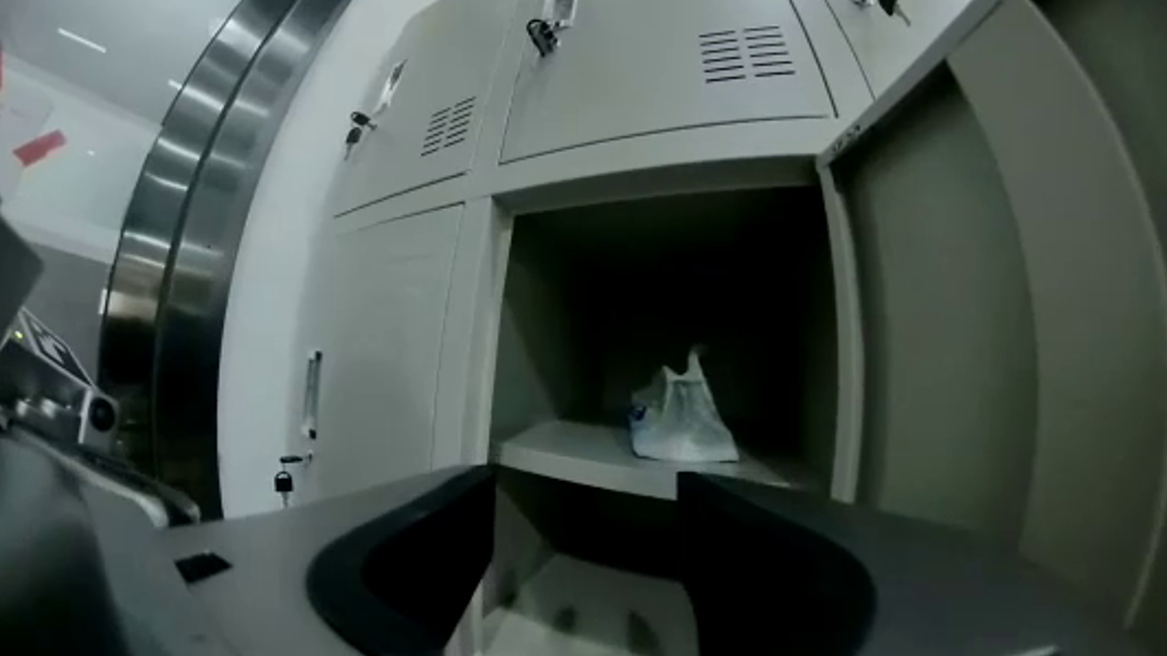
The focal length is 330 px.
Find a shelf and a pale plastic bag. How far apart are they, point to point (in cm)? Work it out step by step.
Shelf: pixel (556, 455), depth ≈ 25.8 cm
Pale plastic bag: pixel (681, 411), depth ≈ 27.2 cm
Gap in the image plane ≈ 11.0 cm
Depth gap = 27.2 - 25.8 = 1.4 cm
Total distance = √(gap in the image plane² + depth gap²) = √(11.0² + 1.4²) = 11.1 cm
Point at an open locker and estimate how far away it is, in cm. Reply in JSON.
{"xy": [663, 174], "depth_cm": 21.6}
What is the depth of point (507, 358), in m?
0.327
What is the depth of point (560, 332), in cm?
43.6
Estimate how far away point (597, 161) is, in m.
0.230
